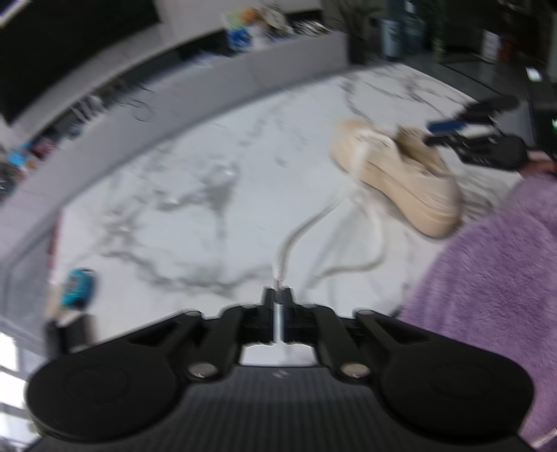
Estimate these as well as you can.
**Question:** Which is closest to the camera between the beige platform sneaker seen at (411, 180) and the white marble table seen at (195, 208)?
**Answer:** beige platform sneaker

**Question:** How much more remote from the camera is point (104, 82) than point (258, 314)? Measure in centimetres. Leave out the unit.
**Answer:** 105.2

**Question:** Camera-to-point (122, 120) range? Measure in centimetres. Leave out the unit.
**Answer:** 120.3

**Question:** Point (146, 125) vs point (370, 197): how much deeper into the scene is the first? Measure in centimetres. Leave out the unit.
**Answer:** 93.8

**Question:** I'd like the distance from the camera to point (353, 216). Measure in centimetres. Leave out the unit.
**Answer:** 36.0

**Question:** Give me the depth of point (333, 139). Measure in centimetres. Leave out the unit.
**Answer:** 39.0

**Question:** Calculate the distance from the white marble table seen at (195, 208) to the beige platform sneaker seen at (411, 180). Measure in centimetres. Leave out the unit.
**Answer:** 33.6

